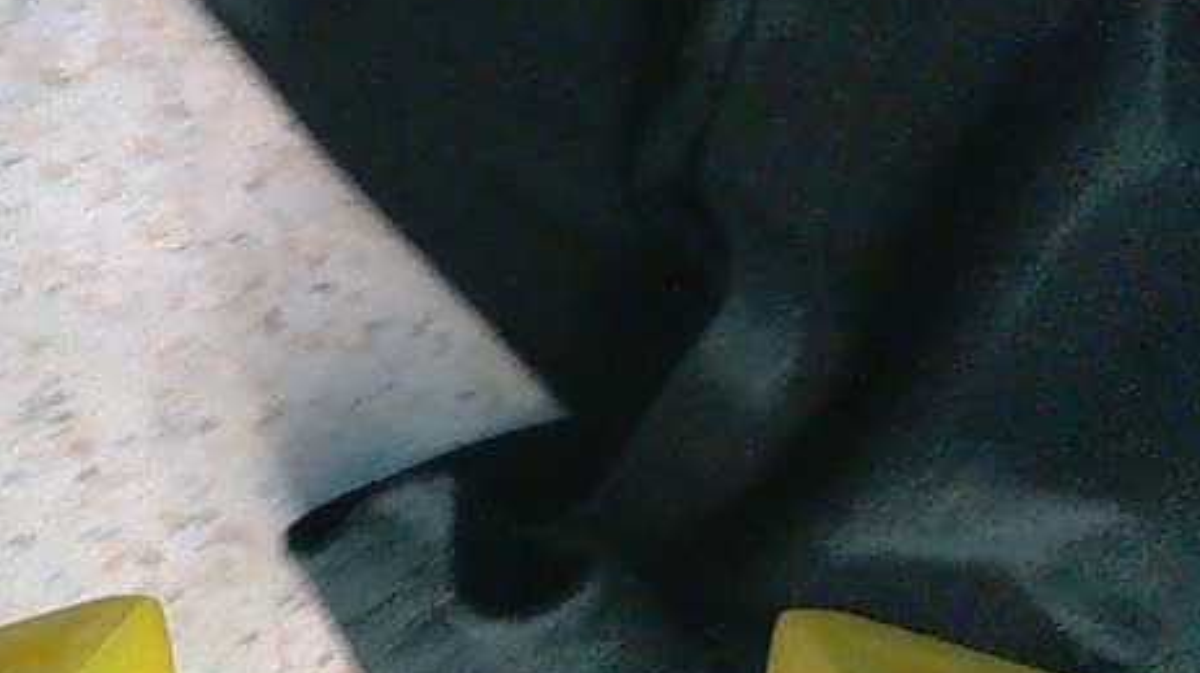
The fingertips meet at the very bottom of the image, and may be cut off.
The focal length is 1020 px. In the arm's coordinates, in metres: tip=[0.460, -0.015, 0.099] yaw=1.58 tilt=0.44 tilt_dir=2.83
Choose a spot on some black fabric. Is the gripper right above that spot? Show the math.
Black fabric: pixel (798, 37)
Where the gripper would land: (399, 463)
Gap right in the picture ≈ 0.064 m
Gap up in the picture ≈ 0.072 m
Picture right, in the arm's axes = (cos(yaw), sin(yaw)) = (cos(1.58), sin(1.58)) = (-0.009, 1.000)
Picture up, in the arm's axes = (-sin(yaw), cos(yaw)) = (-1.000, -0.009)
Move = gap right × picture right + gap up × picture up = 0.064 × (-0.009, 1.000) + 0.072 × (-1.000, -0.009) = (-0.073, 0.063) m
Target = tip + move = (0.460, -0.015) + (-0.073, 0.063) = (0.387, 0.048) m
Length of the move = √((-0.073)² + 0.063²) = 0.096 m
Lined up (within 0.02 m)? 0.096 ≥ 0.02, so no
